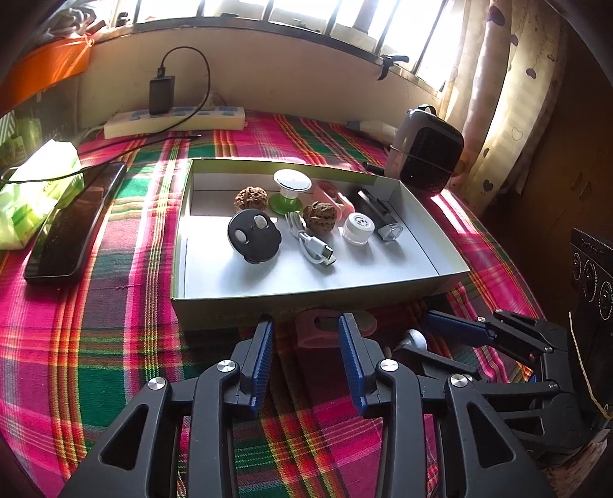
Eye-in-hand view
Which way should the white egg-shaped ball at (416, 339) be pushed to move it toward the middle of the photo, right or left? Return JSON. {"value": "left"}
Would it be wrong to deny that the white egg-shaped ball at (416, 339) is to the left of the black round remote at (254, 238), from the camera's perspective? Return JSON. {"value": "no"}
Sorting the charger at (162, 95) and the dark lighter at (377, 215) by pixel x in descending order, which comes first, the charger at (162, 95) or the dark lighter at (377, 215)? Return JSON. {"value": "the dark lighter"}
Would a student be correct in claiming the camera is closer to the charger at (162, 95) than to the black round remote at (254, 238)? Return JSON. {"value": "no"}
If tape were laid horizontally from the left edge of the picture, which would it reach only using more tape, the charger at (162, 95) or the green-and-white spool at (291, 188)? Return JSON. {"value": "the green-and-white spool"}
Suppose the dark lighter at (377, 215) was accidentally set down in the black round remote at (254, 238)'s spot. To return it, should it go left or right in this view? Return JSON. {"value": "right"}
